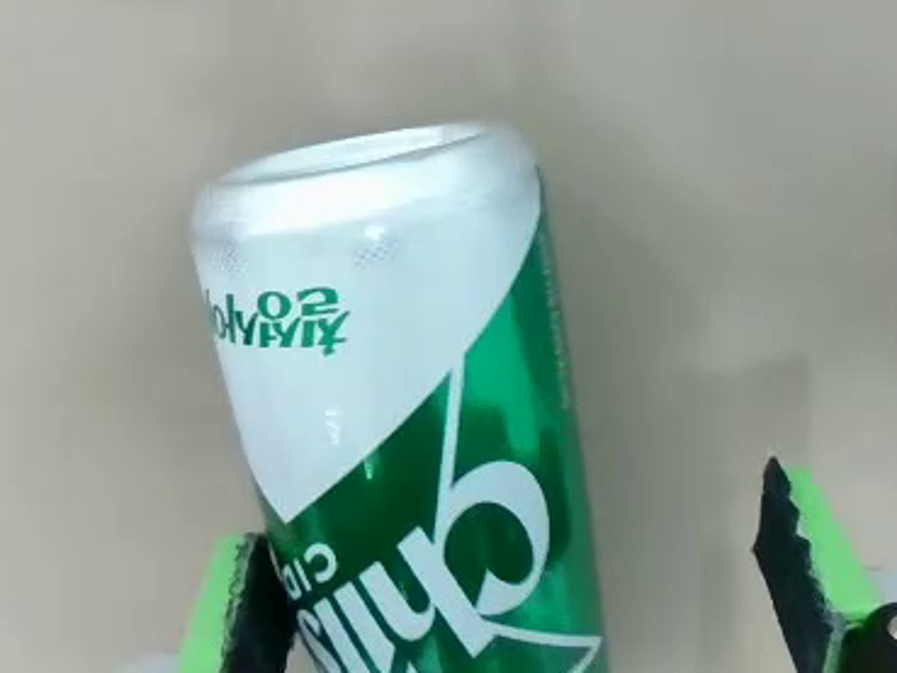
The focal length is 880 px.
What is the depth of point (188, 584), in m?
0.17
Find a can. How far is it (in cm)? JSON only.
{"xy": [373, 266], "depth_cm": 10.5}
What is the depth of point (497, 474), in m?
0.11
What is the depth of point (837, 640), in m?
0.10
